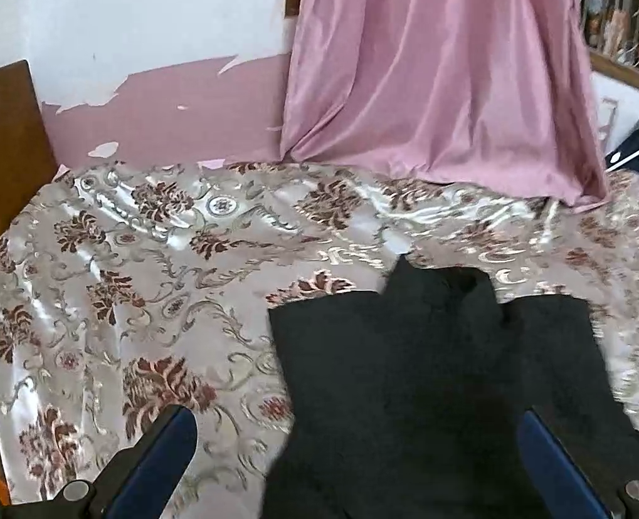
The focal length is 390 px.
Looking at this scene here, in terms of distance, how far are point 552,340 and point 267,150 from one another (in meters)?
0.969

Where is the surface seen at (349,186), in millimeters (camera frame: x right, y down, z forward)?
(71, -177, 925)

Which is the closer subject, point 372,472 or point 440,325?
point 372,472

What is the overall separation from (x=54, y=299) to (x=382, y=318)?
66.7 cm

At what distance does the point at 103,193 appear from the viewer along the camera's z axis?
95.6cm

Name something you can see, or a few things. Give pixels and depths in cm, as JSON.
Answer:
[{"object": "large black garment", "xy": [426, 396], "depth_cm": 43.9}, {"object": "floral bedspread", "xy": [144, 271], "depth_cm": 75.3}, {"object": "pink curtain", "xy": [445, 39], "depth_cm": 98.3}]

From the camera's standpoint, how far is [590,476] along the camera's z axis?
59 millimetres

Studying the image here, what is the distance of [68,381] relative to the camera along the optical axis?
52.9cm

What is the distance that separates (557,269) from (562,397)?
0.993 feet

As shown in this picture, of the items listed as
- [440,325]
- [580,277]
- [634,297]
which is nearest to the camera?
[440,325]

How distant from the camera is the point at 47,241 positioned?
2.690 feet

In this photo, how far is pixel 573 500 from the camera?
0.194 ft

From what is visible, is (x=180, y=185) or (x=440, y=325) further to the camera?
(x=180, y=185)

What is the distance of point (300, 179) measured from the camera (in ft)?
3.200

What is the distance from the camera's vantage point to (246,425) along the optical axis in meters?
0.403

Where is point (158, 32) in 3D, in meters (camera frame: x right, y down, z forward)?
(-0.504, -0.703, 0.966)

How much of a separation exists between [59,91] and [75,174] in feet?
1.106

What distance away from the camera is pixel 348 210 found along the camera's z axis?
0.867 metres
